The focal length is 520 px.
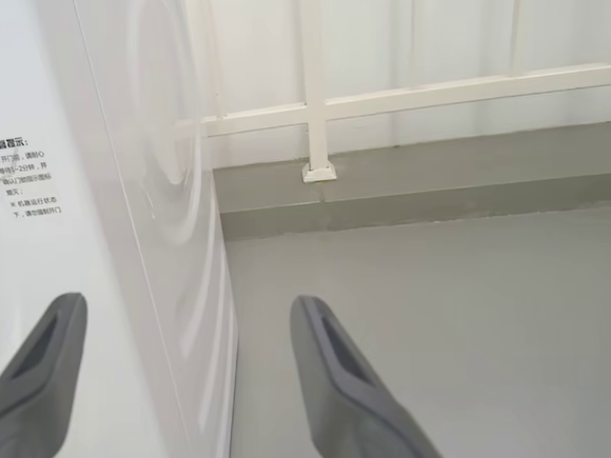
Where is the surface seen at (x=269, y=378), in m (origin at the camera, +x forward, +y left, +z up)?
(0.770, 0.055, -0.222)

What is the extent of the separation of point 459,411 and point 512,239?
437mm

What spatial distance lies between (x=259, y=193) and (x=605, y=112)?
2.460 ft

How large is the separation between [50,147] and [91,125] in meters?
0.03

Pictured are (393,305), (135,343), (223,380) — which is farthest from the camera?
(393,305)

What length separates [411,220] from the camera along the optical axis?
1.14 meters

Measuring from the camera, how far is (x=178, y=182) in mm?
469

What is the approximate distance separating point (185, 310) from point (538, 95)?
102.0 centimetres

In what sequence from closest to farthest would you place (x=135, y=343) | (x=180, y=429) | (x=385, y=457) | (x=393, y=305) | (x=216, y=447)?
(x=385, y=457)
(x=135, y=343)
(x=180, y=429)
(x=216, y=447)
(x=393, y=305)

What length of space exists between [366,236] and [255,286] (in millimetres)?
263

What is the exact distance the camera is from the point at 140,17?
37.8cm

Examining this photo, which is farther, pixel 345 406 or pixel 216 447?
pixel 216 447

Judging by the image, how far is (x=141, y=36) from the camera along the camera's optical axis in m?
0.38

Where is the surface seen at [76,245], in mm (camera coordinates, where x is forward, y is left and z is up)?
(273, 130, -10)

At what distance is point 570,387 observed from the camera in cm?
74.1

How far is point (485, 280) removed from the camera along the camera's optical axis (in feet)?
3.13

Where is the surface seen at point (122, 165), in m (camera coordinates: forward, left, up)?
(0.313, 0.116, 0.040)

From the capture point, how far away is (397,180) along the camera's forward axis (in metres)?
1.15

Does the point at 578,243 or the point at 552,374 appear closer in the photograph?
the point at 552,374

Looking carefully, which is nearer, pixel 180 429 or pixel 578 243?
pixel 180 429

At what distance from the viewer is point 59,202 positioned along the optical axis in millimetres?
259

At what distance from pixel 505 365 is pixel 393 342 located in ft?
0.48

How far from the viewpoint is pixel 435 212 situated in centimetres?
112.7
